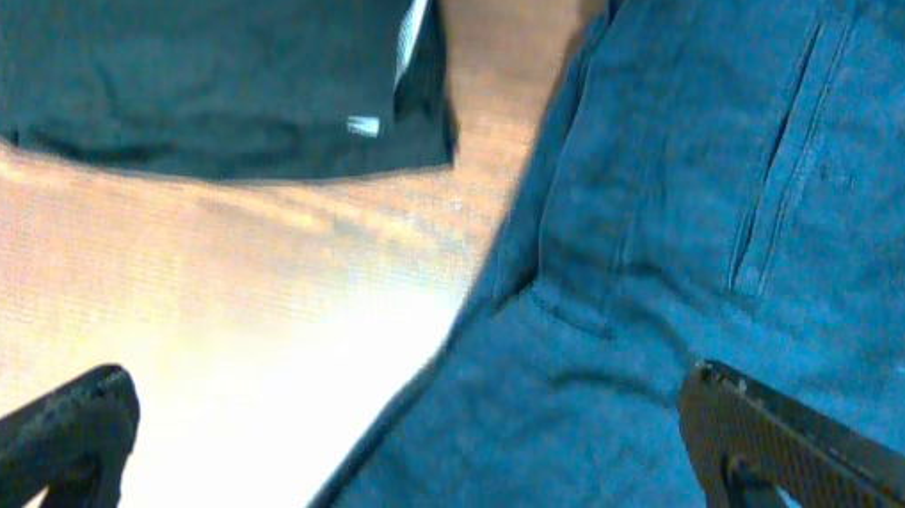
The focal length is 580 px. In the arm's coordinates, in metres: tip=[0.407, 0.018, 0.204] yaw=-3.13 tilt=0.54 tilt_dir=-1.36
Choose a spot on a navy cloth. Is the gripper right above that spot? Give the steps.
Navy cloth: pixel (738, 226)
Spot straight below the gripper: (454, 283)
Gap right in the image ≈ 0.141 m
Gap up in the image ≈ 0.031 m
Image right, in the arm's axes = (cos(yaw), sin(yaw)) = (cos(-3.13), sin(-3.13)) = (-1.000, -0.012)
Image up, in the arm's axes = (-sin(yaw), cos(yaw)) = (0.012, -1.000)
Move = gap right * image right + gap up * image up = 0.141 * (-1.000, -0.012) + 0.031 * (0.012, -1.000) = (-0.141, -0.033) m
New position = tip + move = (0.407, 0.018) + (-0.141, -0.033) = (0.266, -0.015) m
Distance to move = sqrt((-0.141)^2 + (-0.033)^2) = 0.145 m
Lined up (within 0.02 m)? 0.145 >= 0.02, so no
